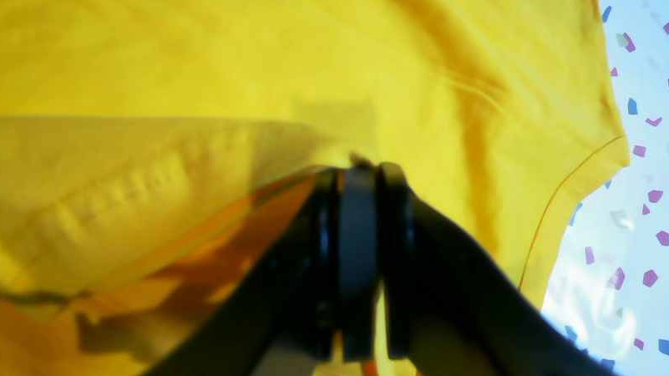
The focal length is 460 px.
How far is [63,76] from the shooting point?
174mm

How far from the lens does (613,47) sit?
24.2 centimetres

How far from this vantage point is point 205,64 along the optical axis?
185mm

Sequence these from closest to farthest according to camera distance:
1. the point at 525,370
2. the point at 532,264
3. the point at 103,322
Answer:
the point at 525,370, the point at 103,322, the point at 532,264

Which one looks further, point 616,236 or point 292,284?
point 616,236

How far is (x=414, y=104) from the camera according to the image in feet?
0.660

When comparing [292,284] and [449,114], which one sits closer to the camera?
[292,284]

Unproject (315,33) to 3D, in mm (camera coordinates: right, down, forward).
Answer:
(-7, -65, 197)

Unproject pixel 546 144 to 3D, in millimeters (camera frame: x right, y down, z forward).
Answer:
(101, -21, 212)

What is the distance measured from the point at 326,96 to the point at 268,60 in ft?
0.090

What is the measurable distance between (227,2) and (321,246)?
0.136 m

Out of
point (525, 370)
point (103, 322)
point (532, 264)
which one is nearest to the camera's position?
point (525, 370)

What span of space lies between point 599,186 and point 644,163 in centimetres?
3.7

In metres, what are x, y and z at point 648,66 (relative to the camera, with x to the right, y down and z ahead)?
(0.176, -0.068, 0.246)

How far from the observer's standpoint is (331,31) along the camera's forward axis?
0.652 feet

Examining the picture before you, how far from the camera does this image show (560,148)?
215 millimetres

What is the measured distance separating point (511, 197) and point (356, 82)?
0.086 metres

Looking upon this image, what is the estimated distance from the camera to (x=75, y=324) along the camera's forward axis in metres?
0.142

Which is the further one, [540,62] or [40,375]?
[540,62]

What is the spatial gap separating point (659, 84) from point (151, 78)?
0.853 ft

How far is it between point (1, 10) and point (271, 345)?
17.4cm

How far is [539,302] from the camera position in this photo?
19.5 cm

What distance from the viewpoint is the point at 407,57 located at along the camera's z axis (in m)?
0.204
